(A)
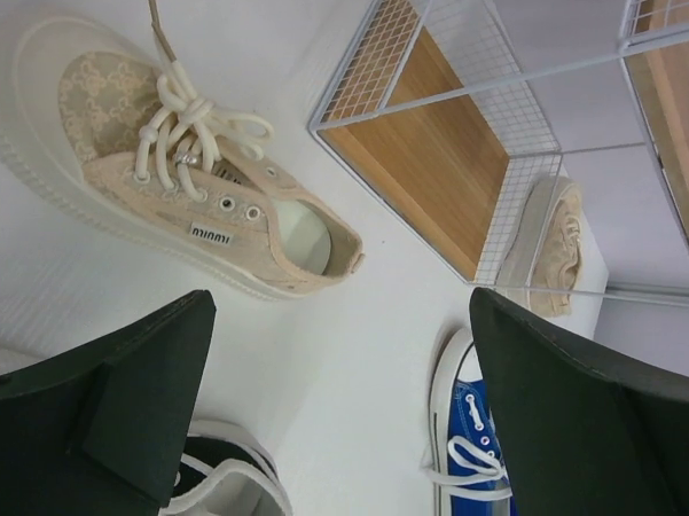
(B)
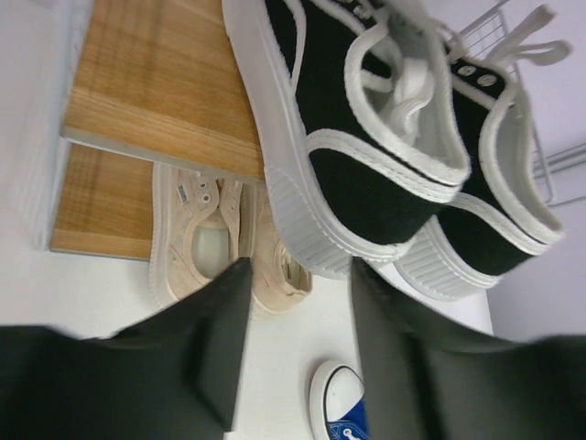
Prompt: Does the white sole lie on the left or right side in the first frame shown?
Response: left

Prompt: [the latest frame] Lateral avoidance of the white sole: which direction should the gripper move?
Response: left

